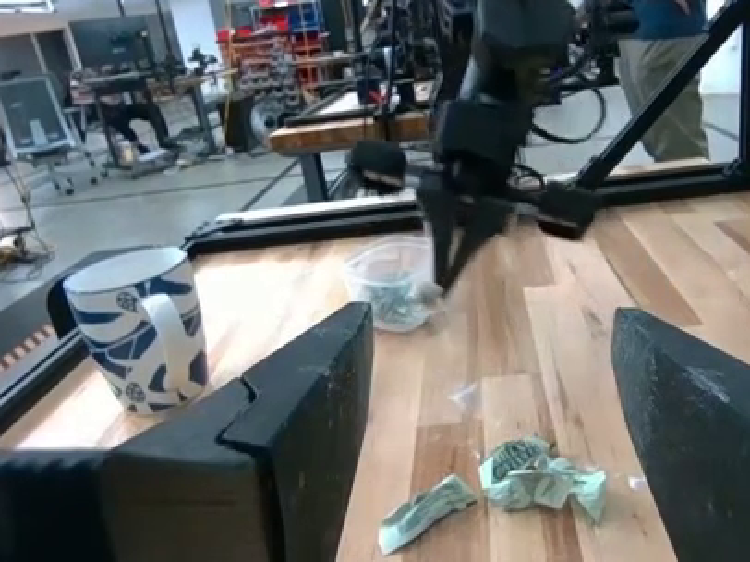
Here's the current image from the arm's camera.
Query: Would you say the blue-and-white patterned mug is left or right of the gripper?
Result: left
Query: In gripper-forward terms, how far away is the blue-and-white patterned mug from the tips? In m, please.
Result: 0.27 m
